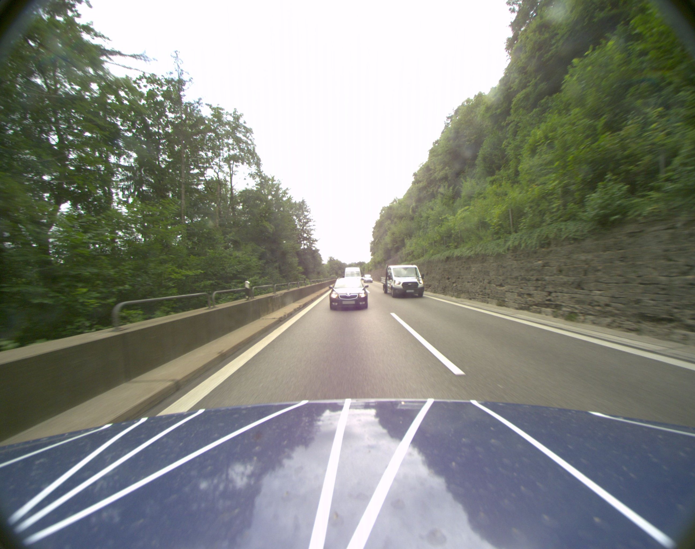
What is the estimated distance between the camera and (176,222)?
16.8 metres

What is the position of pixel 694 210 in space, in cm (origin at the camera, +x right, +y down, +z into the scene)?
(667, -130, 471)

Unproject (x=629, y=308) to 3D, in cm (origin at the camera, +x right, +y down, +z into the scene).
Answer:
(631, 71, 548)

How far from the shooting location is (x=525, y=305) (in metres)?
8.62

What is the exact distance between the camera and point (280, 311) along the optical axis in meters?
10.9

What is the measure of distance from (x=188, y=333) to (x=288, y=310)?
21.1ft

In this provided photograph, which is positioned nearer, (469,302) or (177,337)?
(177,337)

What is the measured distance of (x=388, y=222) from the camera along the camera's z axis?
246 ft

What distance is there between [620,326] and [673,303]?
3.42ft

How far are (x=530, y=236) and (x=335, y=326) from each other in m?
7.92

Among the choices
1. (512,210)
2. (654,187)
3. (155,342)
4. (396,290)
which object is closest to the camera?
(155,342)

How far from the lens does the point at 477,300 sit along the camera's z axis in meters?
11.9

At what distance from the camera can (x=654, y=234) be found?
17.5 feet

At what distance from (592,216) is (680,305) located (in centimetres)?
301

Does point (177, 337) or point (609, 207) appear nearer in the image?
point (177, 337)

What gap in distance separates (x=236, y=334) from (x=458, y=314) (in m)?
7.83

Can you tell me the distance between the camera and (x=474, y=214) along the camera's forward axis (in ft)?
53.1

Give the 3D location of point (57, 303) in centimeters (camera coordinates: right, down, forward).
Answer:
(-880, 78, 737)

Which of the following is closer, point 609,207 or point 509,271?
point 609,207

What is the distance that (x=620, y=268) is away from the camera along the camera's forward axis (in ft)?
19.2

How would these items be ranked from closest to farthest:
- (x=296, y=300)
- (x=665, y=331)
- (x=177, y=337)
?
(x=177, y=337), (x=665, y=331), (x=296, y=300)

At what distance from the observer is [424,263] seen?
22231mm

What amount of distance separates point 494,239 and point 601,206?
558 cm
